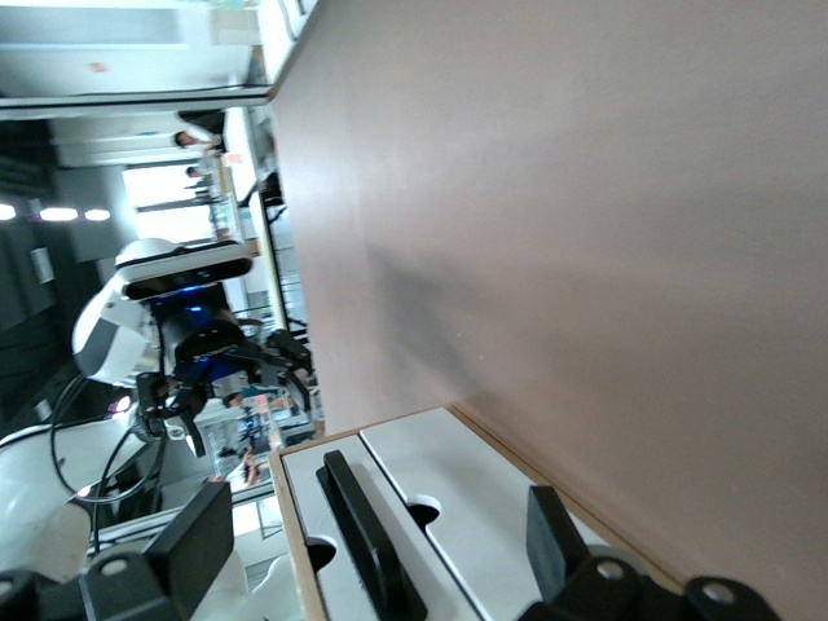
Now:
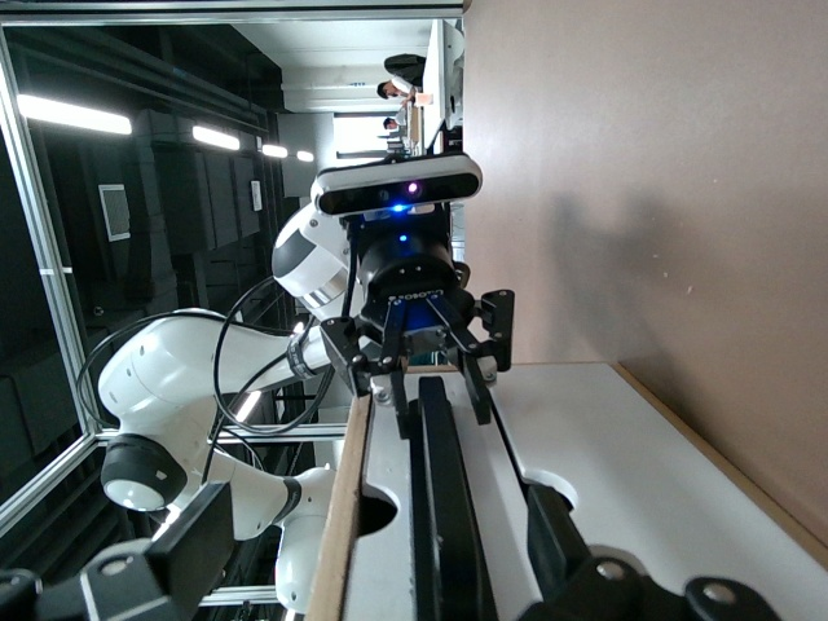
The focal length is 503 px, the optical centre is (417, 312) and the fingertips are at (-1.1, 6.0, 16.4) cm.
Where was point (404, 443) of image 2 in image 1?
[324, 502]
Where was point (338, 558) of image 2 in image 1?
[311, 585]
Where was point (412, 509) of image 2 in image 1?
[345, 543]
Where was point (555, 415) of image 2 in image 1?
[416, 455]
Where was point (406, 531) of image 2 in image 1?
[347, 556]
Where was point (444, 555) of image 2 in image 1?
[380, 557]
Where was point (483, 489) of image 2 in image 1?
[386, 518]
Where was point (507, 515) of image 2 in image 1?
[405, 531]
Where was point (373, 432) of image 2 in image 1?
[299, 501]
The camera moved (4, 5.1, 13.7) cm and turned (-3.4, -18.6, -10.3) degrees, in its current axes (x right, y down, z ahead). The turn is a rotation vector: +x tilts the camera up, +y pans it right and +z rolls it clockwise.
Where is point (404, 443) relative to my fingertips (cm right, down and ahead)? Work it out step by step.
In image 1: (324, 502)
Lens distortion: small
Corrected for the turn = (324, 502) rotated by (3.4, 18.6, 10.3) degrees = (459, 461)
Parallax in x = 459 - 404 = 55 px
Pixels from centre = 459 - 417 = 42 px
Depth = (focal length * move right - pixels from centre * move ahead) / parallax = (503 * 4 - 42 * 13.7) / 55 = (2012 - 575.4) / 55 = 1436.6 / 55 = 26.1 cm
Right of the camera = (x - centre x) * depth / focal length = (404 - 417) * 26.1 / 503 = -0.7 cm
Down from the camera = (y - centre y) * depth / focal length = (443 - 312) * 26.1 / 503 = 6.8 cm
Offset = (right, down, depth) - fingertips = (-0.7, 6.8, 26.1) - (-1.1, 6.0, 16.4) = (0.4, 0.8, 9.7) cm
Would closing now pinch that exact spot? no
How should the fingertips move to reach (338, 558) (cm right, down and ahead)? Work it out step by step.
In image 1: (311, 585)
Lens distortion: small
Corrected for the turn = (311, 585) rotated by (3.4, 18.6, 10.3) degrees = (434, 533)
Parallax in x = 434 - 338 = 96 px
Pixels from centre = 434 - 417 = 17 px
Depth = (focal length * move right - pixels from centre * move ahead) / parallax = (503 * 4 - 17 * 13.7) / 96 = (2012 - 232.9) / 96 = 1779.1 / 96 = 18.5 cm
Right of the camera = (x - centre x) * depth / focal length = (338 - 417) * 18.5 / 503 = -2.9 cm
Down from the camera = (y - centre y) * depth / focal length = (558 - 312) * 18.5 / 503 = 9.0 cm
Offset = (right, down, depth) - fingertips = (-2.9, 9.0, 18.5) - (-1.1, 6.0, 16.4) = (-1.8, 3.0, 2.1) cm
Would closing now pinch that exact spot? no
